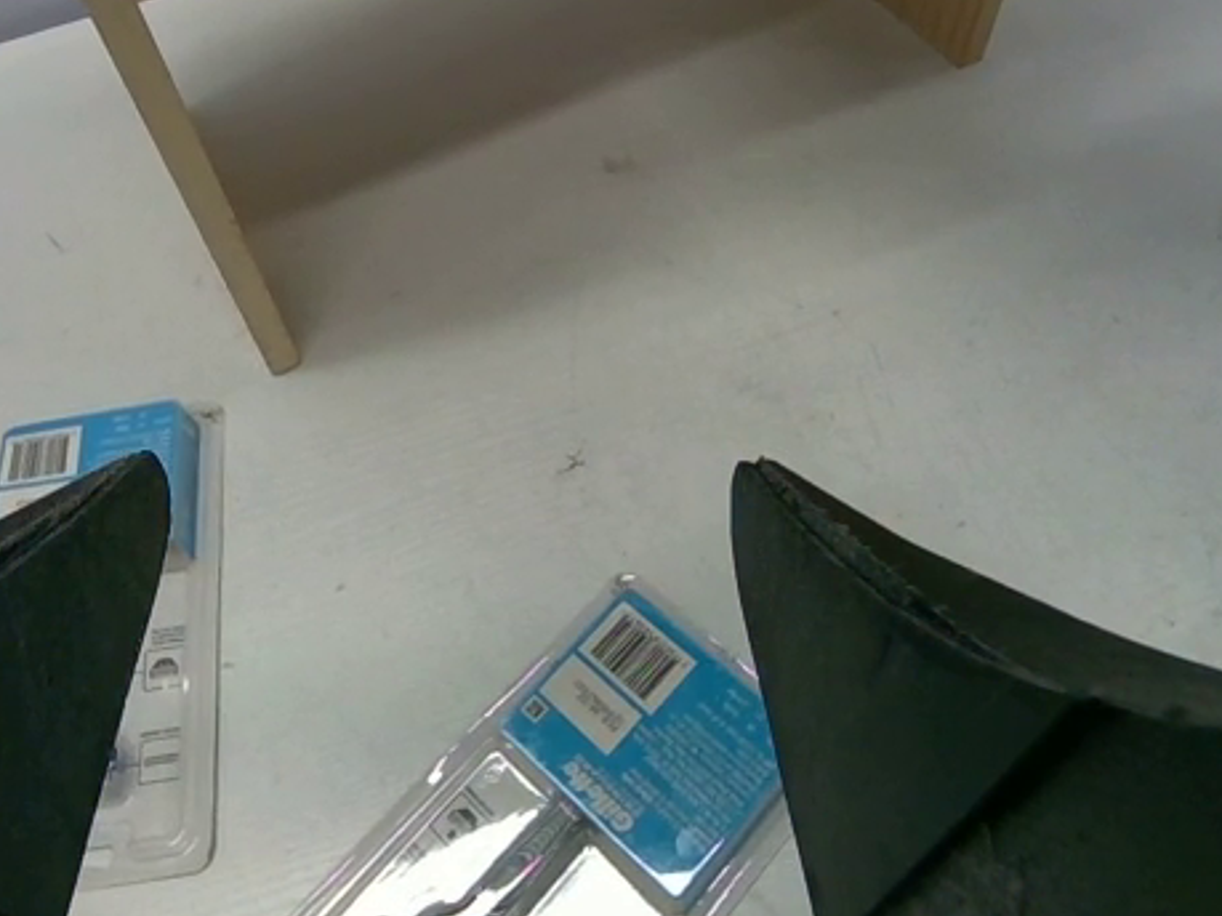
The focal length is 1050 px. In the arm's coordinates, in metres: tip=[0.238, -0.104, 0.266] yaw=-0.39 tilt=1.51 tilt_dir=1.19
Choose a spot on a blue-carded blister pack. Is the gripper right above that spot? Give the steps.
Blue-carded blister pack: at (603, 821)
Spot straight below the gripper: (559, 844)
Gap right in the image ≈ 0.015 m
Gap up in the image ≈ 0.003 m
Image right, in the arm's axes = (cos(yaw), sin(yaw)) = (cos(-0.39), sin(-0.39)) = (0.925, -0.380)
Image up, in the arm's axes = (-sin(yaw), cos(yaw)) = (0.380, 0.925)
Move = gap right × image right + gap up × image up = 0.015 × (0.925, -0.380) + 0.003 × (0.380, 0.925) = (0.015, -0.003) m
New position = tip + move = (0.238, -0.104) + (0.015, -0.003) = (0.253, -0.107) m
Distance to move = √(0.015² + (-0.003)²) = 0.015 m
Lined up (within 0.02 m)? 0.015 < 0.02, so yes
